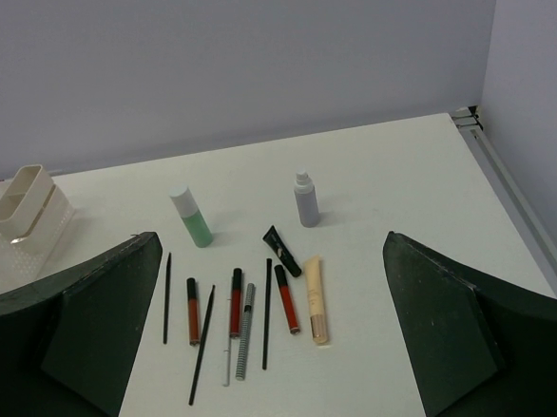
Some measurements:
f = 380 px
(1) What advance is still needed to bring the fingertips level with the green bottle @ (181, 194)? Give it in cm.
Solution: about 26.3 centimetres
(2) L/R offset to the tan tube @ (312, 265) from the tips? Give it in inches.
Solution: right: 2.3 inches
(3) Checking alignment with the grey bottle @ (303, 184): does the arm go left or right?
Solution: right
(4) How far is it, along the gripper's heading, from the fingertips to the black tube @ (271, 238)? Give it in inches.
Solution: about 9.2 inches
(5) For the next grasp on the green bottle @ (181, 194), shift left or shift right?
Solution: left
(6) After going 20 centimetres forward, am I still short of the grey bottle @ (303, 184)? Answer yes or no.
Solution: yes
